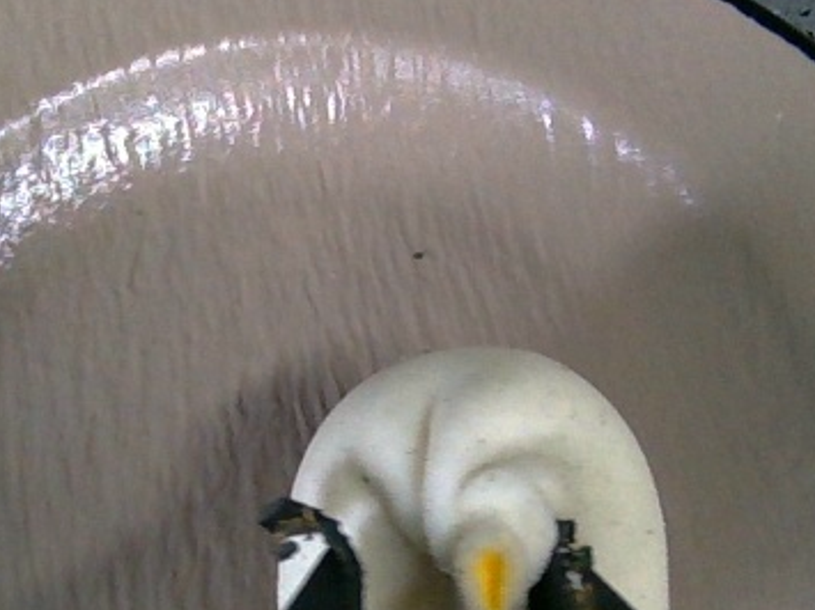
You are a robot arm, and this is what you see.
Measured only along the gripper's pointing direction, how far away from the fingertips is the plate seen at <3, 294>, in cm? 6 cm
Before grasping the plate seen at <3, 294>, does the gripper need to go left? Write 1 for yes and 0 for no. 1
